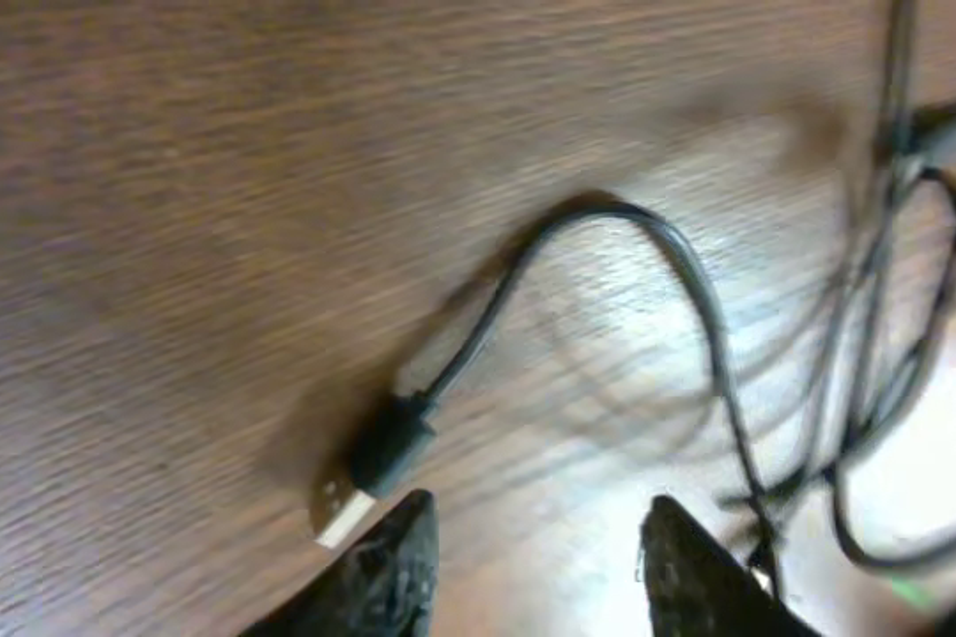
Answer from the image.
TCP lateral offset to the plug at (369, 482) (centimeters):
3.6 left
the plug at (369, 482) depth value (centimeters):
11.4
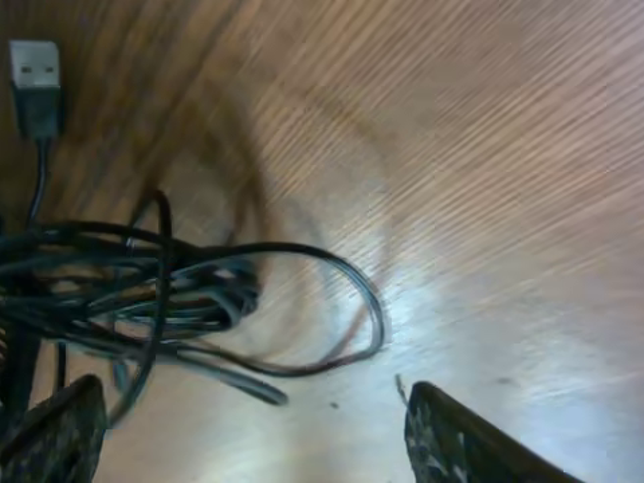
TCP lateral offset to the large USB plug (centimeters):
7.0 left
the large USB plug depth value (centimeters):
13.5
